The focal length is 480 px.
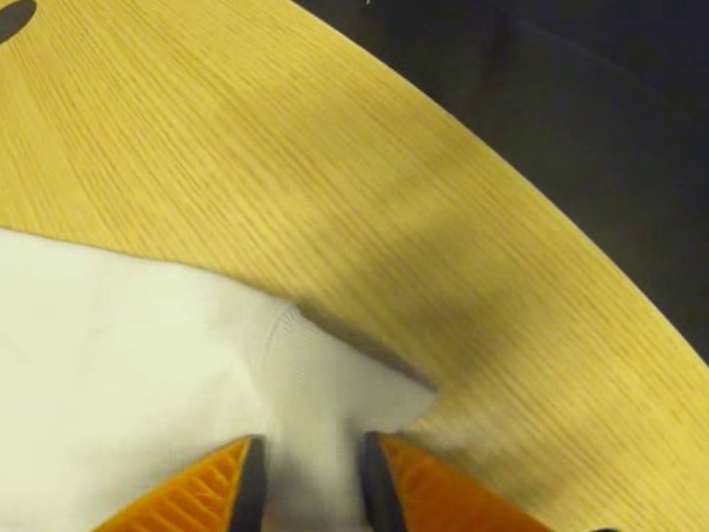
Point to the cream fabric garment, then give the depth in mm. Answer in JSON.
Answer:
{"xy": [6, 371], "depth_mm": 143}

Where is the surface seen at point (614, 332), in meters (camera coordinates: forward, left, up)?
(0.143, -0.091, -0.028)

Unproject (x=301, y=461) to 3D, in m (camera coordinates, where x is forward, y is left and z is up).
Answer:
(0.129, 0.015, -0.067)

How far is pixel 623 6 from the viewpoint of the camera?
33.2 cm

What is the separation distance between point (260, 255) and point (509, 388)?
9.7 cm

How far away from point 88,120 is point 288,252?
125mm

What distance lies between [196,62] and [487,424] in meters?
0.207

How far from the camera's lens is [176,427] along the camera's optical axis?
136mm

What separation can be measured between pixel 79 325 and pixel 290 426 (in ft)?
0.289

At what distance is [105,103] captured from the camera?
0.185m

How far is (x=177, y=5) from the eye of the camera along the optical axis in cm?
20.6

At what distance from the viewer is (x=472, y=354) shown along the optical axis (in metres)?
0.144

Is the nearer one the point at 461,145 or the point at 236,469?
the point at 236,469

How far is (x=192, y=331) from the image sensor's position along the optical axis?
14.7 centimetres

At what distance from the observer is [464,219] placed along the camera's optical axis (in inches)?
6.21

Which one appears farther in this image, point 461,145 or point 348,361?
point 461,145

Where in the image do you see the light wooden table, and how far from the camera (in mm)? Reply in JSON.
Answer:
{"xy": [285, 146], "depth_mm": 171}

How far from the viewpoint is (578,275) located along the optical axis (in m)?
0.150
